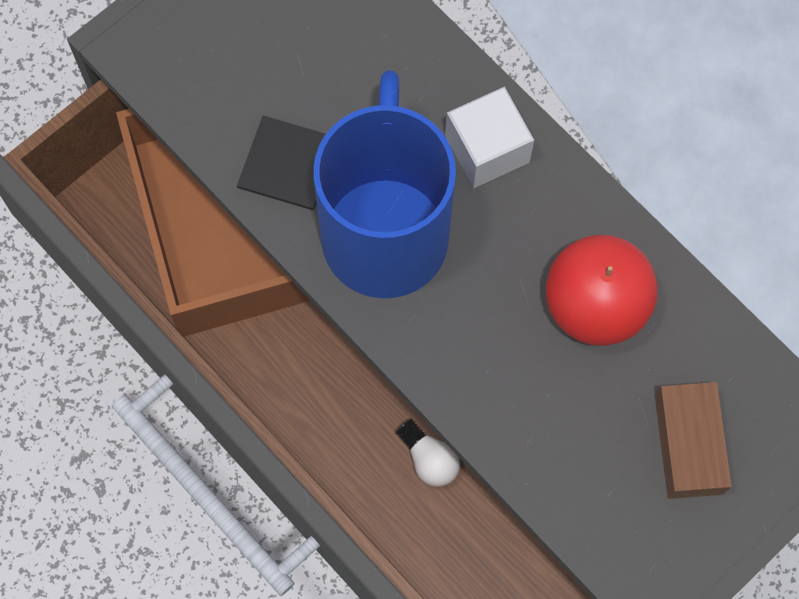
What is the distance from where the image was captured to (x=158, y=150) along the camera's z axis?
105.3 centimetres

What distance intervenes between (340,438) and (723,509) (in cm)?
24.4

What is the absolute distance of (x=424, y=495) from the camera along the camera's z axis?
3.249ft

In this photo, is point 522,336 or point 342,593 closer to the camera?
point 522,336

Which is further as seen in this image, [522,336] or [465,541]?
[465,541]

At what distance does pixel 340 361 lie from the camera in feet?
3.329

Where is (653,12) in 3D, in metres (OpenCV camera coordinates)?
(0.318, -0.359, 2.051)

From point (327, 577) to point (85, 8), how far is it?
461 mm

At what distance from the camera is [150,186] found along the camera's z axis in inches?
41.15

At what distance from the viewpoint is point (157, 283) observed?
102.9 centimetres

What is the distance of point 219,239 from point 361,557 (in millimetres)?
250

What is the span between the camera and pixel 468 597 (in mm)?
972

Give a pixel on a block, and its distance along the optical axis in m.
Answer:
(692, 441), 0.869 m

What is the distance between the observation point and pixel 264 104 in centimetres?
95.0

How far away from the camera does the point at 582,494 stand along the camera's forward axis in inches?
34.76

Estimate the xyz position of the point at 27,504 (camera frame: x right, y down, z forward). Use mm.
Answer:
(-253, 139, 1112)

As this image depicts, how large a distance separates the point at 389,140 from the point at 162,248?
0.203 meters

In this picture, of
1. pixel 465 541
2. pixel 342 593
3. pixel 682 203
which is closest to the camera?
pixel 465 541

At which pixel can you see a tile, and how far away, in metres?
[282, 163], 0.935 metres
